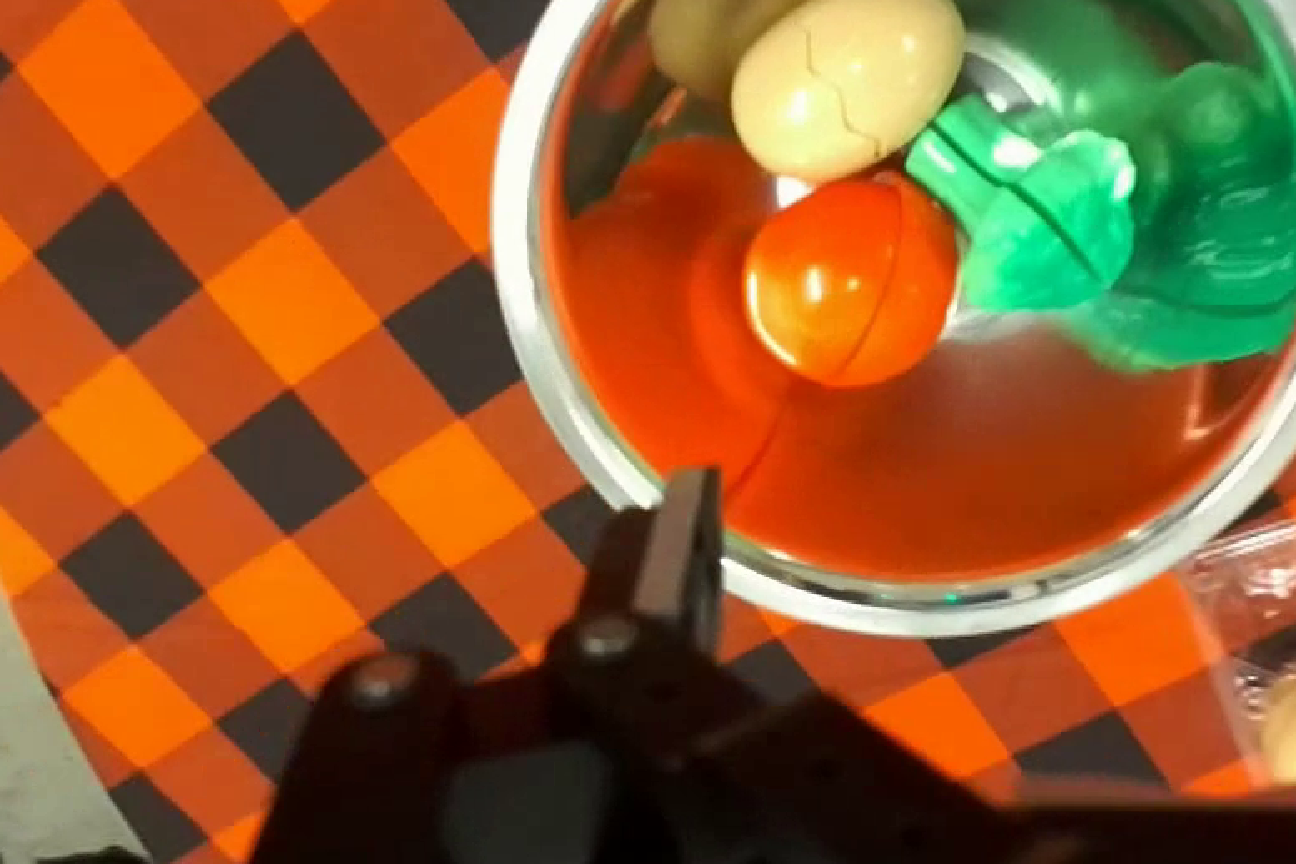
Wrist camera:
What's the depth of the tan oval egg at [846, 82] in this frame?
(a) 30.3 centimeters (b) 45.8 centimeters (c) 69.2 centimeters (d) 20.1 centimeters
(a)
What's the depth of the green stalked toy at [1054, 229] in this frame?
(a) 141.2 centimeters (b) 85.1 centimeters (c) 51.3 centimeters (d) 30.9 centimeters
(d)
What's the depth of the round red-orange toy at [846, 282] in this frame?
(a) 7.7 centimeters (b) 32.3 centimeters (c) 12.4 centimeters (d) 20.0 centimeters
(b)
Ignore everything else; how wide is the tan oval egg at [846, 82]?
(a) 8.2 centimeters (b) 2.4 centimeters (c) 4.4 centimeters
(c)
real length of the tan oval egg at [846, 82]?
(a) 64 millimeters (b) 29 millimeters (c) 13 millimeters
(a)
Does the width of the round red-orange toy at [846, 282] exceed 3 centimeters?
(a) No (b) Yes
(b)
